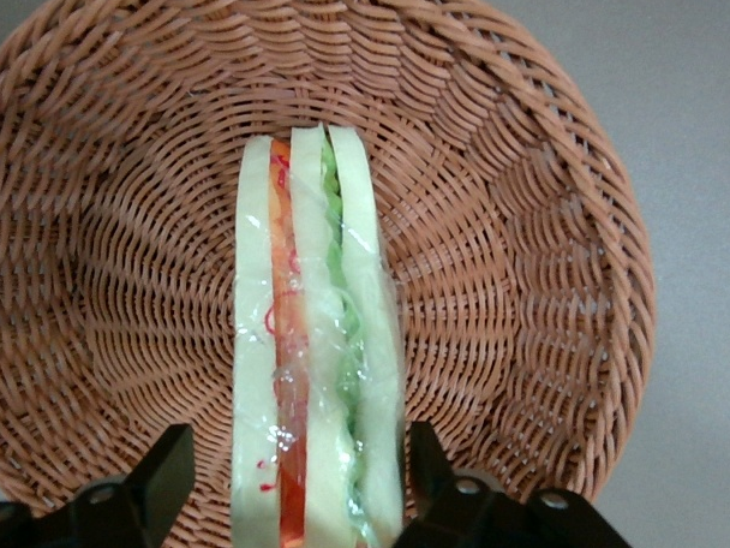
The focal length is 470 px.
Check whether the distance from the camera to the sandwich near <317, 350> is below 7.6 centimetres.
No.

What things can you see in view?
Wrapped sandwich, woven basket, gripper jaws, grey surface

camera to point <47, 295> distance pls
About 22.1 centimetres.

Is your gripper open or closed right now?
My gripper is open, with its two jaws apart.

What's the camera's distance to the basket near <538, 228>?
Somewhere near 19.2 centimetres.

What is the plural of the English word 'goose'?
The plural of 'goose' is 'geese'.

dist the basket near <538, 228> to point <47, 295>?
22.8 centimetres or so.

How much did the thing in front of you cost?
Can't tell from a photo

